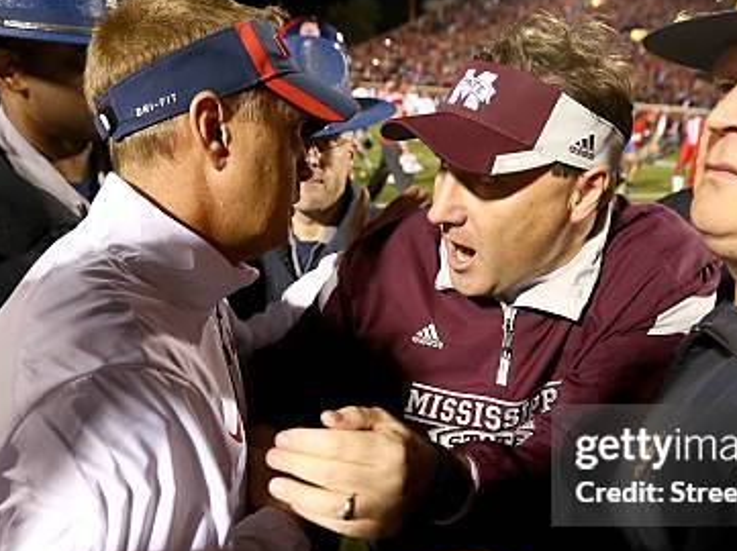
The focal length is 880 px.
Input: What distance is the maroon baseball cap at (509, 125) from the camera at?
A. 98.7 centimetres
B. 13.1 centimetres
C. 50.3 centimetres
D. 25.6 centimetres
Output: A
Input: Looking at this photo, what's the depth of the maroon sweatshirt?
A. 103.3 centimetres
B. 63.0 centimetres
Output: A
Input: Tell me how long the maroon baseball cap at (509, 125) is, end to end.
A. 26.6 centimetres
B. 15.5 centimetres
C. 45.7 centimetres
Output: A
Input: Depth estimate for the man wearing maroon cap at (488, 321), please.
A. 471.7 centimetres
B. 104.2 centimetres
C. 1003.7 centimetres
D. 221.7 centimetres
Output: B
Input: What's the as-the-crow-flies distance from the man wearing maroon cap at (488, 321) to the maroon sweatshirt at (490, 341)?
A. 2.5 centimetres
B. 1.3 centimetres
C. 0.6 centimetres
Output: A
